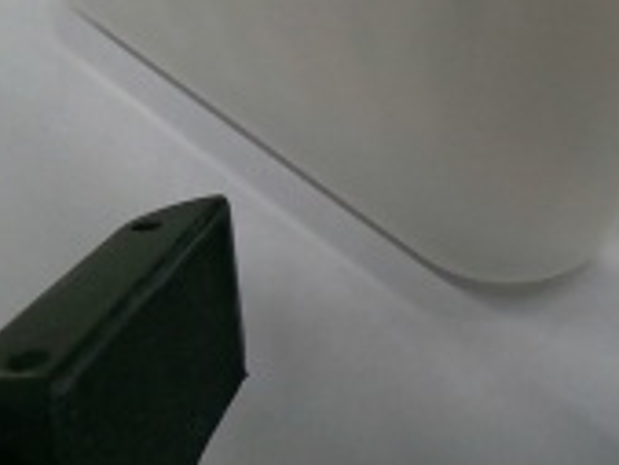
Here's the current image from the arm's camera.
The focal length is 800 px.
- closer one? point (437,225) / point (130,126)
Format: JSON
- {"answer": "point (437,225)"}
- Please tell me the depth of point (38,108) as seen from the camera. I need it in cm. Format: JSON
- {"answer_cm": 16.2}
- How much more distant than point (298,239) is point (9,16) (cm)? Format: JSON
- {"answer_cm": 3.1}
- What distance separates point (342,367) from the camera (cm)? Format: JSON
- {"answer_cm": 13.1}
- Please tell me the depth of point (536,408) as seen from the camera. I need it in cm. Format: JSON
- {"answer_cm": 12.5}
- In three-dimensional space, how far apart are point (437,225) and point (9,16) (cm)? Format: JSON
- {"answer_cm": 10.5}
